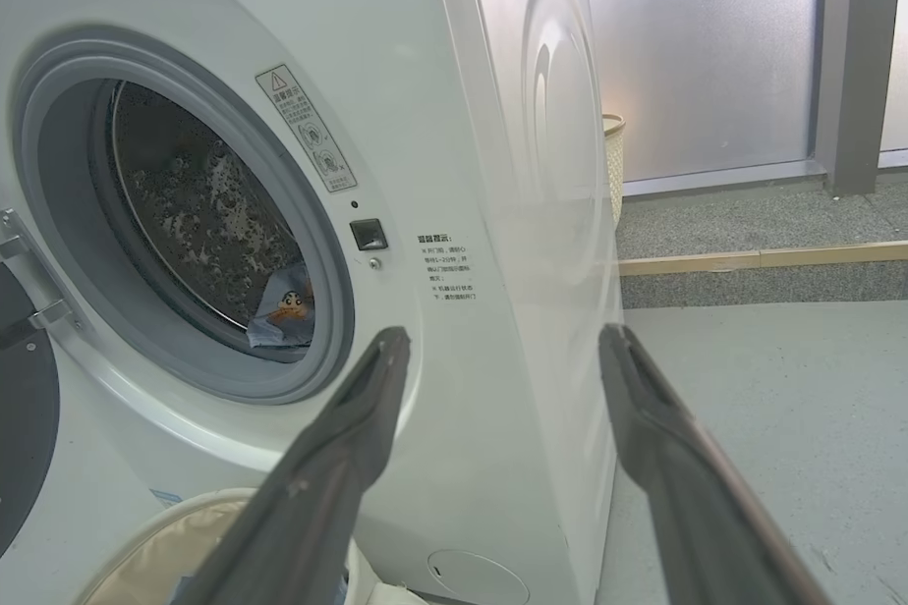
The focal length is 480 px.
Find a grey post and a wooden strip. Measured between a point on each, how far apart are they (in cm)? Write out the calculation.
Grey post: at (849, 47), depth ≈ 83.4 cm
Wooden strip: at (860, 252), depth ≈ 77.9 cm
Gap in the image plane ≈ 36.7 cm
Depth gap = 83.4 - 77.9 = 5.5 cm
Distance = √(gap in the image plane² + depth gap²) = √(36.7² + 5.5²) = 37.1 cm
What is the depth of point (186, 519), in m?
0.496
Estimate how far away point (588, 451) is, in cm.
47.7
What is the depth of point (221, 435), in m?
0.503
